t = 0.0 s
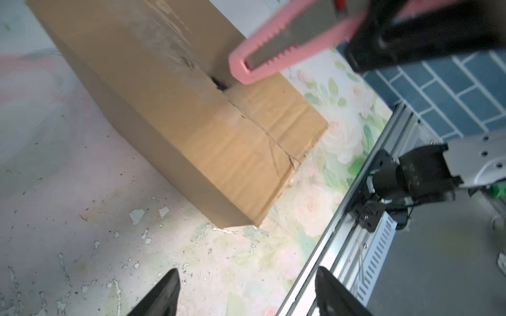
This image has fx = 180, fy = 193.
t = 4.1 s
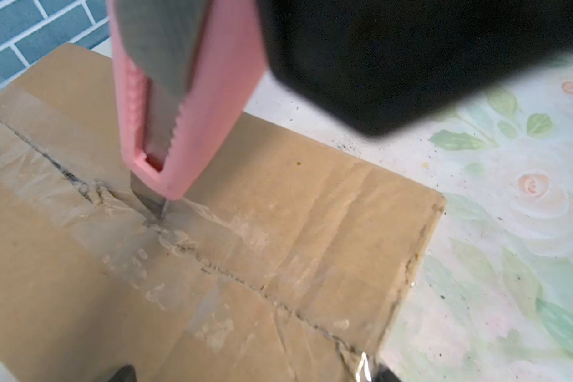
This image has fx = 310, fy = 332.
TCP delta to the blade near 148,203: 0.040 metres to the left, 0.030 metres up, 0.051 metres forward
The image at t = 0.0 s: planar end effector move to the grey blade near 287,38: 0.025 metres to the right, 0.106 metres up
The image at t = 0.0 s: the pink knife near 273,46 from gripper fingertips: 0.126 metres
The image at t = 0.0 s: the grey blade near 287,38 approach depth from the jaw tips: 0.061 metres
